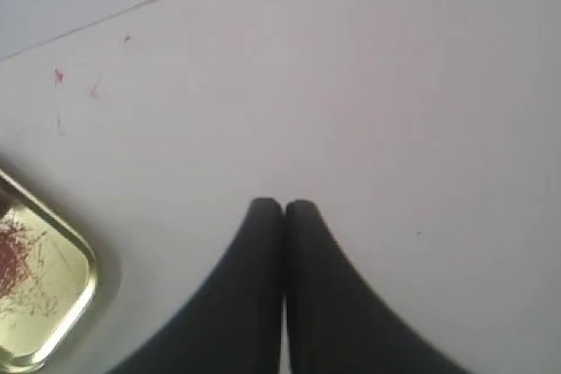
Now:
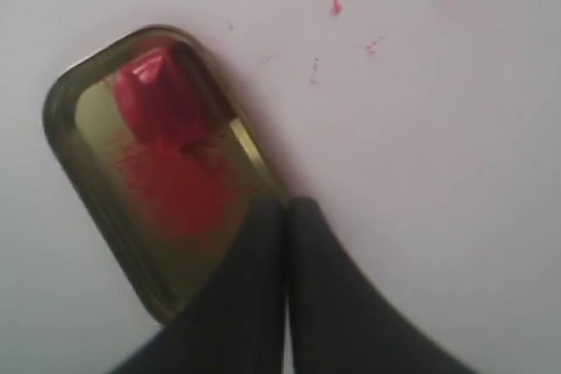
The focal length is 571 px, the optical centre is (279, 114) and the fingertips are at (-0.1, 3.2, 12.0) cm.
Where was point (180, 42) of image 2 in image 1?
out of view
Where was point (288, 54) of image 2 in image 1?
[36, 122]
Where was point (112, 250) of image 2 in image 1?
out of view
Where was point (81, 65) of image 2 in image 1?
out of view
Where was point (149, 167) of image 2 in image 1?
out of view
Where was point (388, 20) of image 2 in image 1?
[98, 69]
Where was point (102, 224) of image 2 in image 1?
out of view
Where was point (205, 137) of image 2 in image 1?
out of view
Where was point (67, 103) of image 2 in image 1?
out of view
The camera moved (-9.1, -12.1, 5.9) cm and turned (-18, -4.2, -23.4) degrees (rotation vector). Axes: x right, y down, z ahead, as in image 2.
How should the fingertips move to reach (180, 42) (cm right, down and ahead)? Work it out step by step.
In image 1: out of view, so can't triangulate
Estimated depth ≈ 26.0 cm
Right of the camera = (x − centre x) × depth ÷ focal length = (180 − 279) × 26.0 ÷ 571 = -4.5 cm
Down from the camera = (y − centre y) × depth ÷ focal length = (42 − 114) × 26.0 ÷ 571 = -3.3 cm
From the fingertips = (right, down, depth) − fingertips = (-4.5, -3.3, 26.0) − (-0.1, 3.2, 12.0) = (-4.4, -6.5, 14.0) cm
Between the fingers? no
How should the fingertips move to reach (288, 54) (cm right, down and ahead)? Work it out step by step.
In image 1: (36, 122)
Lens distortion: small
Corrected for the turn = (36, 122) rotated by (18, 4.2, 23.4) degrees = (122, -151)
Parallax in y = -151 − 54 = -205 px
Pixels from centre = -151 − 114 = -265 px
Depth = (focal length × move down − pixels from centre × move ahead) ÷ parallax = (571 × (-12.1) − (-265) × 5.9) ÷ (-205) = (-6909.1 − (-1563.5)) ÷ (-205) = -5345.6 ÷ (-205) = 26.1 cm
Right of the camera = (x − centre x) × depth ÷ focal length = (288 − 279) × 26.1 ÷ 571 = 0.4 cm
Down from the camera = (y − centre y) × depth ÷ focal length = (54 − 114) × 26.1 ÷ 571 = -2.7 cm
From the fingertips = (right, down, depth) − fingertips = (0.4, -2.7, 26.1) − (-0.1, 3.2, 12.0) = (0.5, -5.9, 14.1) cm
Between the fingers? no
